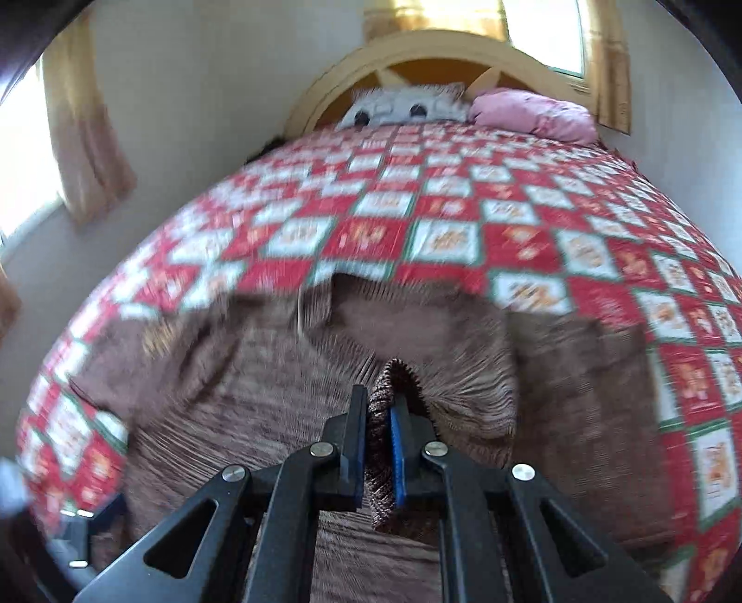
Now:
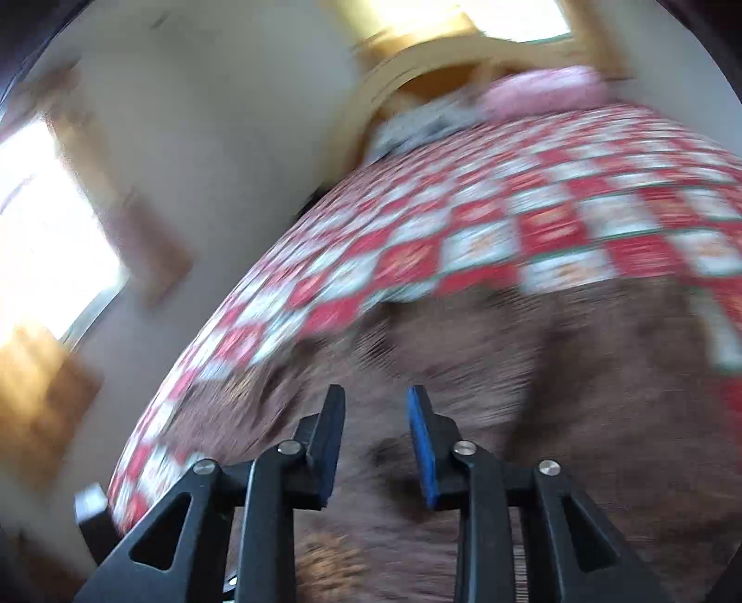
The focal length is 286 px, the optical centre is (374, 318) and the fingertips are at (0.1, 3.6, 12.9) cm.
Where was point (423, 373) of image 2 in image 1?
[373, 362]
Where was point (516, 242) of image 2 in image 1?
[480, 250]
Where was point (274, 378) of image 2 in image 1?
[205, 332]
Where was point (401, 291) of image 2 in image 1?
[354, 267]
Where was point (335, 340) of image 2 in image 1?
[276, 302]
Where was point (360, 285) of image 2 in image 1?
[309, 250]
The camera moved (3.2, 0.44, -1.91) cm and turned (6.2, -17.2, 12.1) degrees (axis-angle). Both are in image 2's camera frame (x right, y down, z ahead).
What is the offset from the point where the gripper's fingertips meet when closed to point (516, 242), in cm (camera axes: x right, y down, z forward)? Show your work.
Match in image 1: (480, 250)
Lens distortion: too large to triangulate
Depth by eye ≈ 29.1 cm
Right of the camera ≈ 16.3 cm
Down from the camera ≈ -8.7 cm
From the fingertips = (right, down, depth) − fingertips = (16.3, -8.7, 29.1) − (0.1, 3.6, 12.9) = (16.2, -12.3, 16.2) cm
Between the fingers? no
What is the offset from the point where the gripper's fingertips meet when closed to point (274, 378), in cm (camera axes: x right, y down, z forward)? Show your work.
Match in image 1: (205, 332)
Lens distortion: too large to triangulate
Depth by eye ≈ 31.1 cm
Right of the camera ≈ -11.5 cm
Down from the camera ≈ 7.0 cm
From the fingertips = (right, down, depth) − fingertips = (-11.5, 7.0, 31.1) − (0.1, 3.6, 12.9) = (-11.6, 3.4, 18.2) cm
Between the fingers? no
